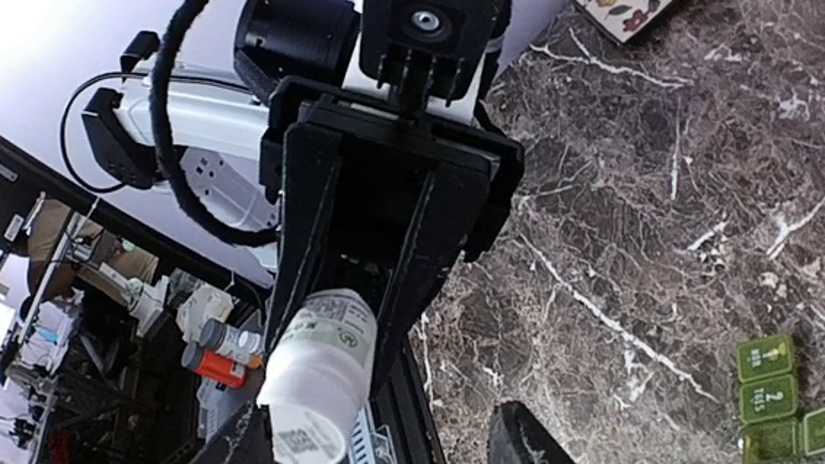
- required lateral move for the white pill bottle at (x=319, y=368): Left.
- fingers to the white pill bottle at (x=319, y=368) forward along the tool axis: 2 centimetres.
